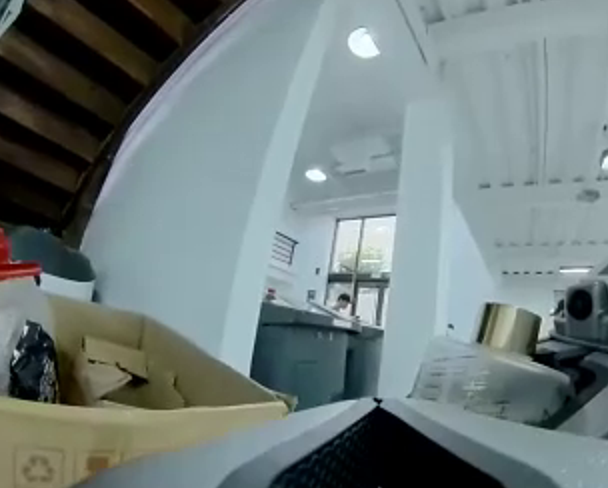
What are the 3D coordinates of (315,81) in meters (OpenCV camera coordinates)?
(0.018, -0.550, 0.968)

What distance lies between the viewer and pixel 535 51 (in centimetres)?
125.7

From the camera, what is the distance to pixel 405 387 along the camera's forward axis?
3.849ft

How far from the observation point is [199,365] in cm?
65.7

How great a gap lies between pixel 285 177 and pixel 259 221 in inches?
6.40

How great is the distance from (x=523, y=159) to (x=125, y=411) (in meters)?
2.933

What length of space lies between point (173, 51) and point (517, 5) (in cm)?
173.0

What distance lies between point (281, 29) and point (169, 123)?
729 millimetres

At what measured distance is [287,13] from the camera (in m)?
1.175

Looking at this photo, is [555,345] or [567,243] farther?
[567,243]

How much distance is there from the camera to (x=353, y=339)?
59.84 inches

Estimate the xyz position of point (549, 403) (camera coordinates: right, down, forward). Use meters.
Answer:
(0.095, 0.066, 0.086)

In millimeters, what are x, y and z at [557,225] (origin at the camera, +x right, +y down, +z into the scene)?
(3133, -282, 2931)

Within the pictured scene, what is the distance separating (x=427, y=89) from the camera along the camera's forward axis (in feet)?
5.028

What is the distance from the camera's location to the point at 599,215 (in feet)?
8.048

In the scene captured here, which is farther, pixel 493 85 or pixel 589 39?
pixel 493 85

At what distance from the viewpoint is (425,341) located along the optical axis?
3.872 feet

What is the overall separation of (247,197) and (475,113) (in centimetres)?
193.8

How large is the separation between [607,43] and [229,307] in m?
2.259

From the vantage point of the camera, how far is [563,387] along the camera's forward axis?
0.285ft

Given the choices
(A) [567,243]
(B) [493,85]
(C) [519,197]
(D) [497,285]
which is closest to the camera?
(B) [493,85]

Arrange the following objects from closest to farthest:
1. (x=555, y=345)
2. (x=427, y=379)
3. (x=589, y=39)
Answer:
(x=427, y=379) < (x=555, y=345) < (x=589, y=39)

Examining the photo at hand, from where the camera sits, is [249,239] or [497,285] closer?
[249,239]
